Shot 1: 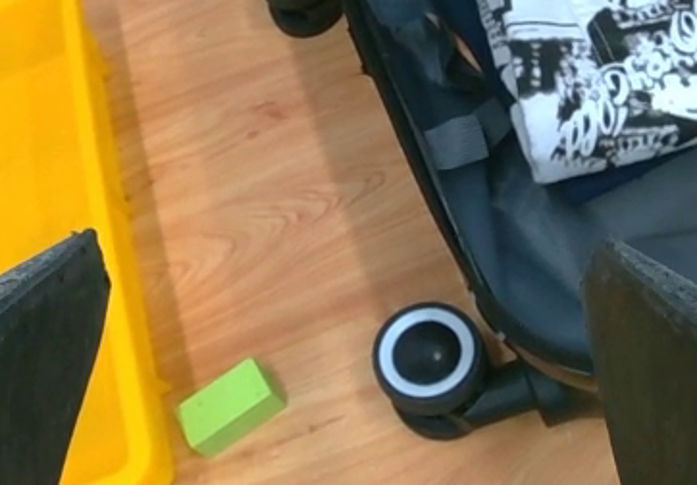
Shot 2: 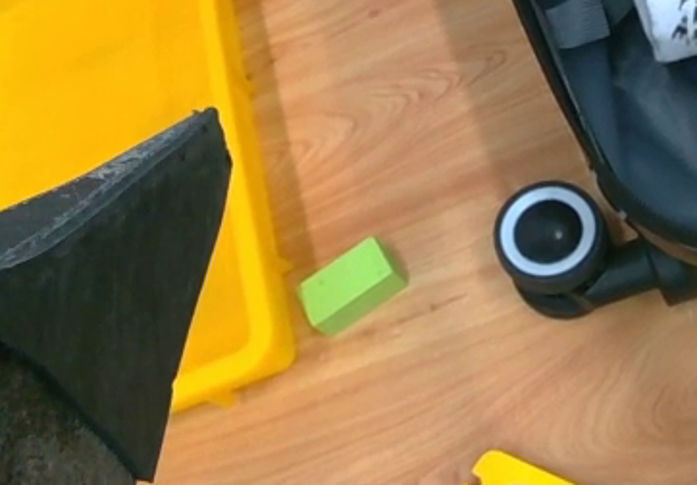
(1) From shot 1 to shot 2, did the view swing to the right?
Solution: no
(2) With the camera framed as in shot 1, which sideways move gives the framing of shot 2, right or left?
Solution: left
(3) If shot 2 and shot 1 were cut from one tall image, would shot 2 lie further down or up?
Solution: down
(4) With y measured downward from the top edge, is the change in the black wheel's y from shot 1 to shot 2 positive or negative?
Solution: negative
